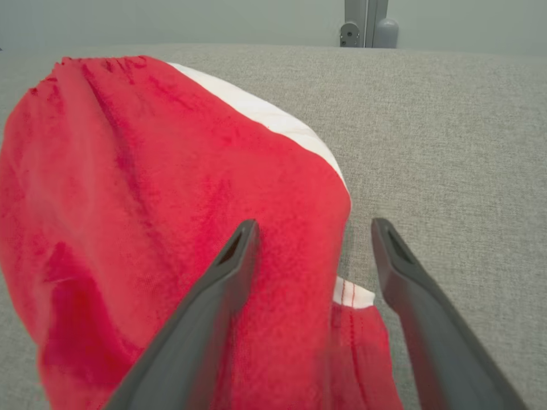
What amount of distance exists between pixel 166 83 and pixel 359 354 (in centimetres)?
19.8

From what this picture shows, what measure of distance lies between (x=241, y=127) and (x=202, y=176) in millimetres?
39

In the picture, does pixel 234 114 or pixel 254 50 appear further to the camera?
pixel 254 50

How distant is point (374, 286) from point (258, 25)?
1.874 feet

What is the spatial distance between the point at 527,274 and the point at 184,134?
0.204 meters

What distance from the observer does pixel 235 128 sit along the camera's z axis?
167 mm

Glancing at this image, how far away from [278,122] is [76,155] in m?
0.111

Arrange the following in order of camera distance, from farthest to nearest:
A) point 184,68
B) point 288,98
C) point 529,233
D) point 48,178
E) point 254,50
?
1. point 254,50
2. point 288,98
3. point 184,68
4. point 48,178
5. point 529,233

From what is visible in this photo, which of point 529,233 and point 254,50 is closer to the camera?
point 529,233

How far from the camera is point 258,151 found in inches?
5.94

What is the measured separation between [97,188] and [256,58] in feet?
0.658

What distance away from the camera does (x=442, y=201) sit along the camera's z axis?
0.159 m

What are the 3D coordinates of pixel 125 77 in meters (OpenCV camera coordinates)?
(-0.100, -0.086, 0.198)

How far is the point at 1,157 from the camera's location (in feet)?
0.626

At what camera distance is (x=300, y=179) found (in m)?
0.129

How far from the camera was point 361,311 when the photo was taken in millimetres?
131

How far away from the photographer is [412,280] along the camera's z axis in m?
0.075

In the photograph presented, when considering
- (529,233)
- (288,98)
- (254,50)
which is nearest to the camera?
(529,233)

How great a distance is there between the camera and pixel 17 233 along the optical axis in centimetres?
17.1

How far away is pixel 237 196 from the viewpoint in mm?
135

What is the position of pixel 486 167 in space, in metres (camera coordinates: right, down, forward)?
(0.136, -0.024, 0.165)

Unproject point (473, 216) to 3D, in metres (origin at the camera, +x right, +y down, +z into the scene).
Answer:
(0.116, 0.007, 0.151)
